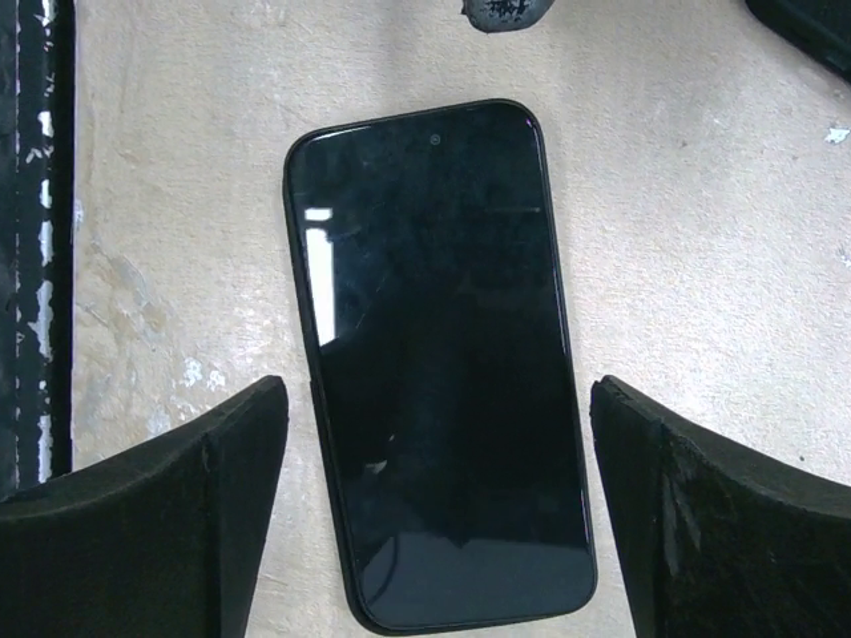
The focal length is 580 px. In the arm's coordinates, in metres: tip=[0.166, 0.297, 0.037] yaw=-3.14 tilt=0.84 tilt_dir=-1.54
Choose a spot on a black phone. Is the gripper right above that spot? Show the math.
Black phone: at (412, 189)
Going straight down, the gripper lands at: (442, 375)
Gap right in the image ≈ -0.009 m
Gap up in the image ≈ 0.055 m
Image right, in the arm's axes = (cos(yaw), sin(yaw)) = (cos(-3.14), sin(-3.14)) = (-1.000, -0.002)
Image up, in the arm's axes = (-sin(yaw), cos(yaw)) = (0.002, -1.000)
Move = gap right * image right + gap up * image up = -0.009 * (-1.000, -0.002) + 0.055 * (0.002, -1.000) = (0.009, -0.055) m
Target = tip + move = (0.166, 0.297) + (0.009, -0.055) = (0.175, 0.242) m
Length of the move = sqrt(0.009^2 + (-0.055)^2) = 0.056 m
Lined up (within 0.02 m)? 0.056 >= 0.02, so no
